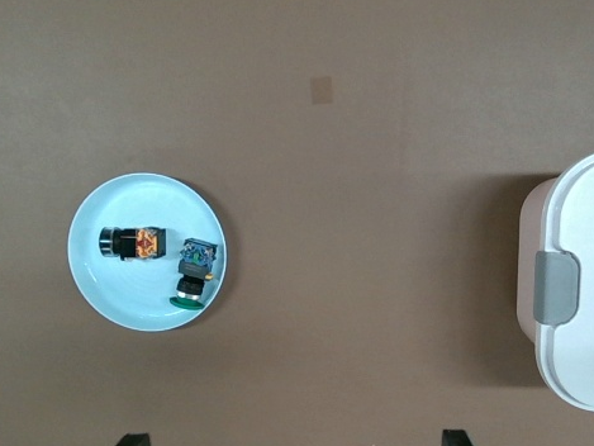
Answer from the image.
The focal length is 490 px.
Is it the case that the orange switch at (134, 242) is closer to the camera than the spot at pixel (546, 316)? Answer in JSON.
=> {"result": false}
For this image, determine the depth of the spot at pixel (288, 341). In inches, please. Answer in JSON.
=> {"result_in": 23.3}
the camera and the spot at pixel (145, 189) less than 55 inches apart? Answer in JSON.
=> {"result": true}
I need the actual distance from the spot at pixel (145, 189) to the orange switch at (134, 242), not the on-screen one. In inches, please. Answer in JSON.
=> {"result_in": 2.6}
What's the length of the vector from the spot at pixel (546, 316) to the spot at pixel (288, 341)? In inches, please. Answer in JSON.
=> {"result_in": 11.7}
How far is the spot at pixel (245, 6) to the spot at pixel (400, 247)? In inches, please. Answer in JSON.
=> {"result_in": 12.8}
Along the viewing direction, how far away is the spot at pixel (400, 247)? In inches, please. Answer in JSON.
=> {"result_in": 22.5}
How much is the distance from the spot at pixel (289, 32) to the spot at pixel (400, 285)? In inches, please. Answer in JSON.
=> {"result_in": 12.5}
